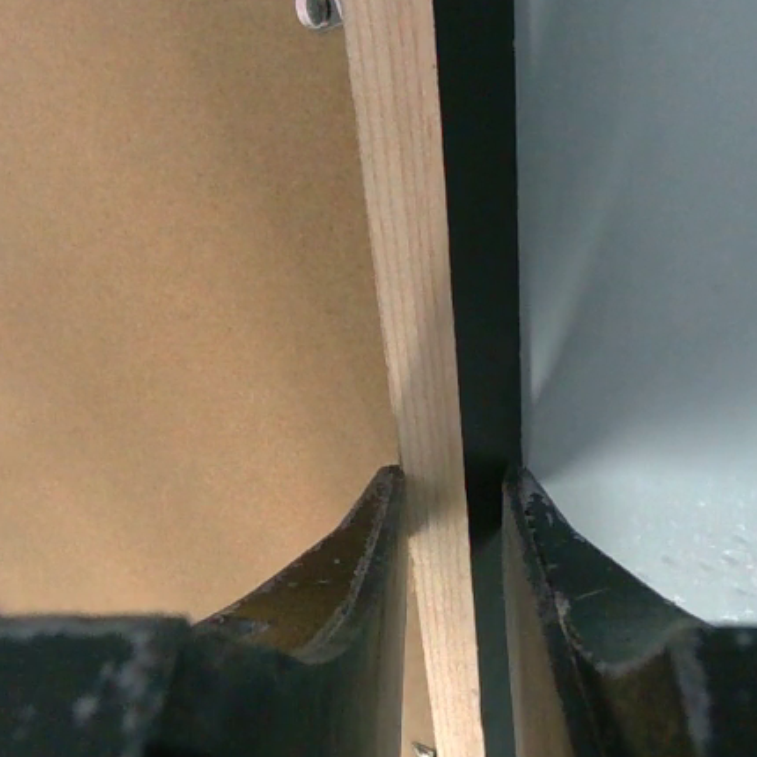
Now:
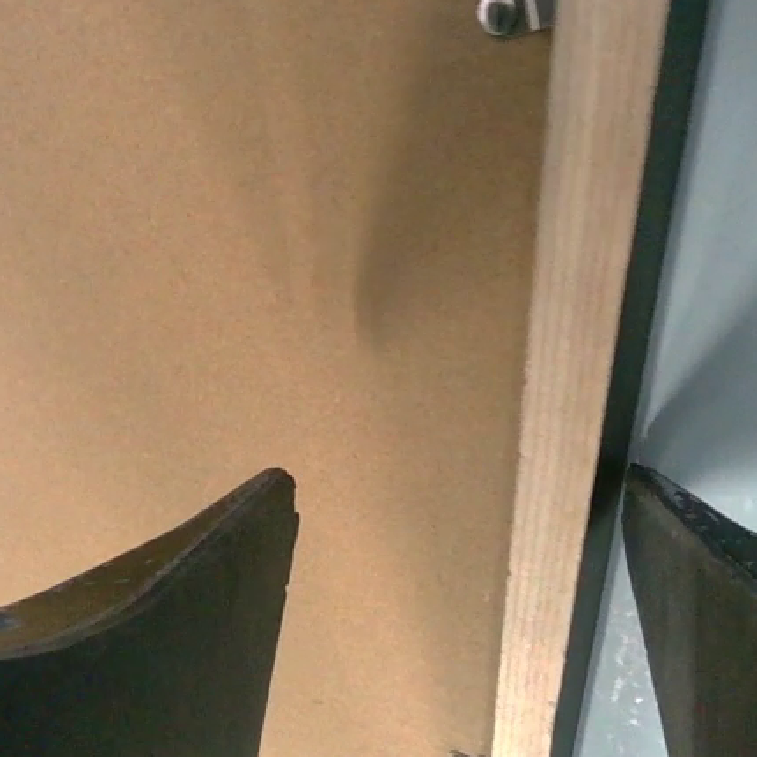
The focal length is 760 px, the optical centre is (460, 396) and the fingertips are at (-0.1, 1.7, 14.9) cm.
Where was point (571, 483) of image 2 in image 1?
[445, 466]
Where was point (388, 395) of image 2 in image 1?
[292, 392]
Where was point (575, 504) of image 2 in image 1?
[453, 487]
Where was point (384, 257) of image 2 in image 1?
[265, 258]
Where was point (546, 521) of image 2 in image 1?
[433, 506]
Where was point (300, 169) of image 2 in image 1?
[181, 177]
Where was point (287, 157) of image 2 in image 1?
[170, 166]
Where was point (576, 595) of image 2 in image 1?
[473, 583]
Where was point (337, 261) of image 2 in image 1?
[226, 264]
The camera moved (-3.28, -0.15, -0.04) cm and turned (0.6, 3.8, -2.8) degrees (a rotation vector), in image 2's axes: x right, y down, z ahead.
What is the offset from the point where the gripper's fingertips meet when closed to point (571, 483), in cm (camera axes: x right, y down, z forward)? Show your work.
Same point in image 1: (445, 466)
Lens distortion: small
With the camera's turn undone = (445, 466) rotated by (-0.6, -3.8, 2.8) degrees = (391, 472)
Shift in x = 391 - 571 = -180 px
Pixels from centre = 391 - 460 = -69 px
Depth = (focal length * move right - pixels from centre * move ahead) / shift = (760 * (-3.28) - (-69) * (-0.04)) / (-180) = (-2492.8 - 2.76) / (-180) = -2495.56 / (-180) = 13.9 cm
Right of the camera = (x - centre x) * depth / focal length = (571 - 460) * 13.9 / 760 = 2.0 cm
Down from the camera = (y - centre y) * depth / focal length = (483 - 396) * 13.9 / 760 = 1.6 cm
From the fingertips = (right, down, depth) - fingertips = (2.0, 1.6, 13.9) - (-0.1, 1.7, 14.9) = (2.1, -0.1, -1.0) cm
Would the fingertips close on that exact spot? maybe
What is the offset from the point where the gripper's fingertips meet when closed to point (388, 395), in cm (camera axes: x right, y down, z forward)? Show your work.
Same point in image 1: (292, 392)
Lens distortion: small
With the camera's turn undone = (292, 392) rotated by (-0.6, -3.8, 2.8) degrees = (239, 390)
Shift in x = 239 - 388 = -149 px
Pixels from centre = 239 - 460 = -221 px
Depth = (focal length * move right - pixels from centre * move ahead) / shift = (760 * (-3.28) - (-221) * (-0.04)) / (-149) = (-2492.8 - 8.84) / (-149) = -2501.64 / (-149) = 16.8 cm
Right of the camera = (x - centre x) * depth / focal length = (388 - 460) * 16.8 / 760 = -1.6 cm
Down from the camera = (y - centre y) * depth / focal length = (395 - 396) * 16.8 / 760 = 0.0 cm
From the fingertips = (right, down, depth) - fingertips = (-1.6, 0.0, 16.8) - (-0.1, 1.7, 14.9) = (-1.5, -1.7, 1.9) cm
Would the fingertips close on that exact spot? no
